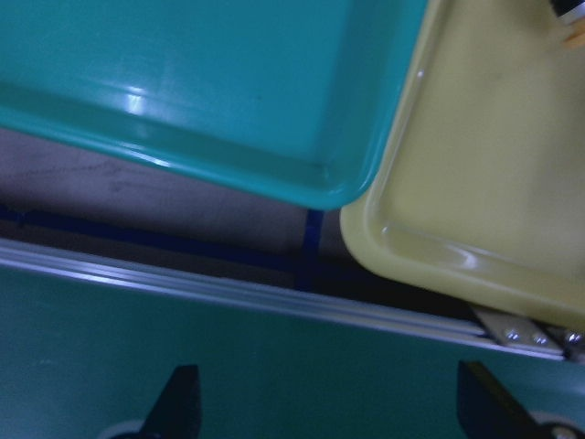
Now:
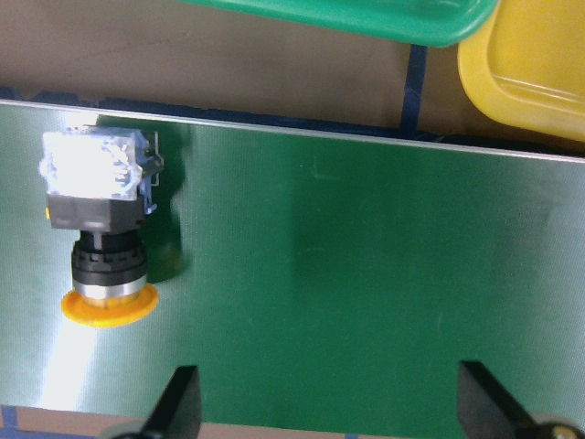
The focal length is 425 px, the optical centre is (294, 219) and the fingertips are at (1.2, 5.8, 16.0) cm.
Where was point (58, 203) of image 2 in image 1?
out of view
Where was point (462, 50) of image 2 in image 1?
[344, 214]
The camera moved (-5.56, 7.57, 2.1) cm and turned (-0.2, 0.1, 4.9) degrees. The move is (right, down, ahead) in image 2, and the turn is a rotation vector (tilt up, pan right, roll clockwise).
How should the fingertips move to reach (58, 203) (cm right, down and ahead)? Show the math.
Match in image 1: out of view, so can't triangulate
Estimated depth ≈ 16.0 cm
Right of the camera = (x - centre x) · depth / focal length = (58 - 294) · 16.0 / 425 = -8.9 cm
Down from the camera = (y - centre y) · depth / focal length = (203 - 219) · 16.0 / 425 = -0.6 cm
Offset = (right, down, depth) - fingertips = (-8.9, -0.6, 16.0) - (1.2, 5.8, 16.0) = (-10.1, -6.4, 0.0) cm
Would the fingertips close on that exact spot? no
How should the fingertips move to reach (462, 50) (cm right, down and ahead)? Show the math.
Match in image 1: (344, 214)
Lens distortion: small
With the camera's turn undone = (344, 214) rotated by (0.2, -0.1, -4.9) degrees = (343, 208)
Parallax in y = 208 - 50 = 158 px
Pixels from centre = 208 - 219 = -11 px
Depth = (focal length · move down - pixels from centre · move ahead) / parallax = (425 · 7.57 - (-11) · 2.1) / 158 = (3217.25 - (-23.1)) / 158 = 3240.35 / 158 = 20.5 cm
Right of the camera = (x - centre x) · depth / focal length = (462 - 294) · 20.5 / 425 = 8.1 cm
Down from the camera = (y - centre y) · depth / focal length = (50 - 219) · 20.5 / 425 = -8.2 cm
Offset = (right, down, depth) - fingertips = (8.1, -8.2, 20.5) - (1.2, 5.8, 16.0) = (6.9, -14.0, 4.5) cm
Would the fingertips close on that exact spot? no
